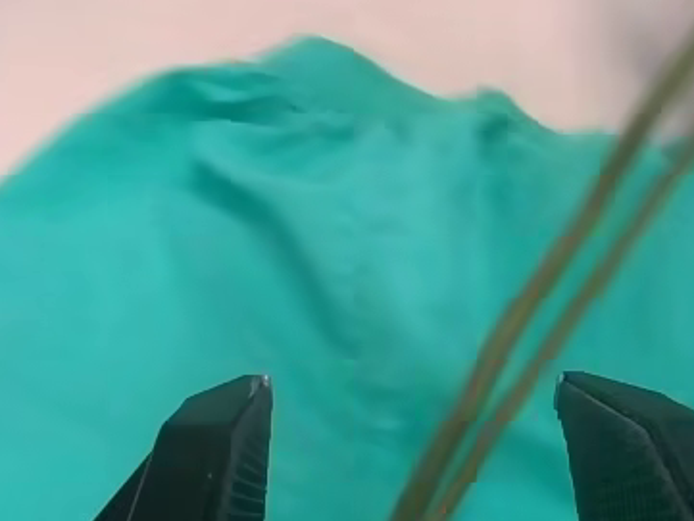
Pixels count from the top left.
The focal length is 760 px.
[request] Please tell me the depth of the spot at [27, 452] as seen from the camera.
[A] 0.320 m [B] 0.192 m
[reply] B
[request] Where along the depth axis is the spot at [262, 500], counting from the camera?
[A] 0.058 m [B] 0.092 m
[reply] B
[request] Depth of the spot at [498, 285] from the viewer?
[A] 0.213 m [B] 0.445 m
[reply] A
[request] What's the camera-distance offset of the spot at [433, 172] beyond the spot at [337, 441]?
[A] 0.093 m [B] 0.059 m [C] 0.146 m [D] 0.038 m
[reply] B
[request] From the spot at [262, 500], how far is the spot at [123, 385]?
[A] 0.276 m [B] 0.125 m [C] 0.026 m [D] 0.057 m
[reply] B
